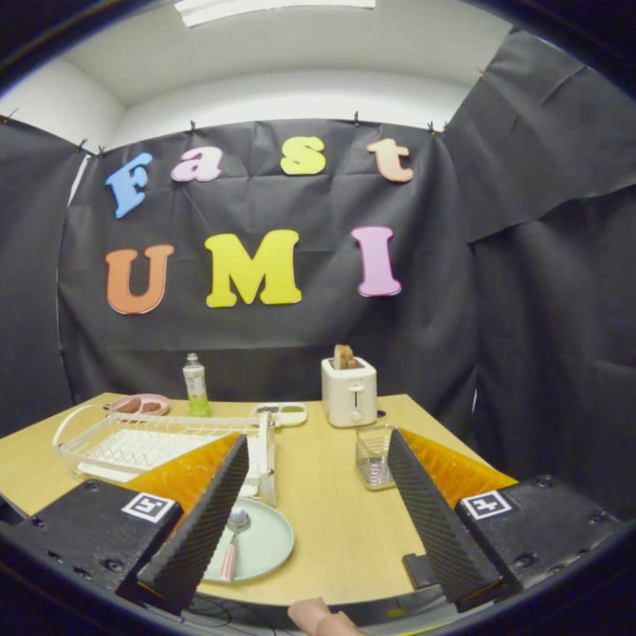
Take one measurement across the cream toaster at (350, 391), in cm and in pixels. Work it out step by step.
Actual size ≈ 13.5 cm
Edge pixels: (321, 393), (375, 391)
Size in pixels = √((375 - 321)² + (393 - 391)²) = 54 px
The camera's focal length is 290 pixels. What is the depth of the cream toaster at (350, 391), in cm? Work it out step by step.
Distance from the camera = focal length × actual size / size in pixels = 290 × 13.5 / 54 = 72.5 cm
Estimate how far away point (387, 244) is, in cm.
103.8
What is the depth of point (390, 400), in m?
0.866
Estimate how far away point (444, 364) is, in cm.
103.4
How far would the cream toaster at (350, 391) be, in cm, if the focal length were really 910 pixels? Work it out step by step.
Distance from the camera = focal length × actual size / size in pixels = 910 × 13.5 / 54 = 227.5 cm
